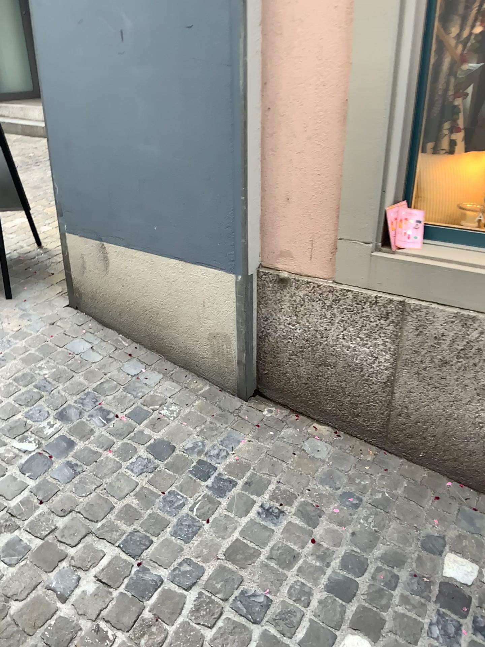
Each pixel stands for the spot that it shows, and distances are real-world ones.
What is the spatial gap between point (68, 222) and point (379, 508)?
1916 mm

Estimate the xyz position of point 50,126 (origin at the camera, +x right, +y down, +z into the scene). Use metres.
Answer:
(-0.89, -0.88, 2.49)

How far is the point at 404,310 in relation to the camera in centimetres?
194

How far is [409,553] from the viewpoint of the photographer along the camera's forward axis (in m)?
1.77

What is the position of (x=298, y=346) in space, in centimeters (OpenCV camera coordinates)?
(24, 12, 224)

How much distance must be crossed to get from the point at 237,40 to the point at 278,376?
1.32m

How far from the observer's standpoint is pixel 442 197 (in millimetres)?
2014

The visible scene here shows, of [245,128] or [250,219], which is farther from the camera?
[250,219]

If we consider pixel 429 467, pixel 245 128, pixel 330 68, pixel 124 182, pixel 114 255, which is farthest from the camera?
pixel 114 255

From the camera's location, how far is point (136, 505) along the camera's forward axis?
1.87 m

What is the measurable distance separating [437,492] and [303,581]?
659mm

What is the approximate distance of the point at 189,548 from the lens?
5.69 feet

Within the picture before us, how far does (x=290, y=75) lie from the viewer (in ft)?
6.07

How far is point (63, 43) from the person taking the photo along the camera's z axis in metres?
2.26

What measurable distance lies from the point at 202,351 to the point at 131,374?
0.35 m

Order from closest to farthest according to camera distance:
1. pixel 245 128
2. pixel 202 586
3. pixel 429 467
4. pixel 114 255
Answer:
pixel 202 586 → pixel 245 128 → pixel 429 467 → pixel 114 255

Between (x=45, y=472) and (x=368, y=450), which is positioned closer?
(x=45, y=472)

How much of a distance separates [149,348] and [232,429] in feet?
2.18

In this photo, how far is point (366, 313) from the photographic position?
79.6 inches

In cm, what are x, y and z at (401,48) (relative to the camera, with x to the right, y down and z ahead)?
(51, -85, 170)

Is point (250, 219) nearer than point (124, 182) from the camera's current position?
Yes

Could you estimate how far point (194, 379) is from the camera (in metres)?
2.50

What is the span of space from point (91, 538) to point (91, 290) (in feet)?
4.49
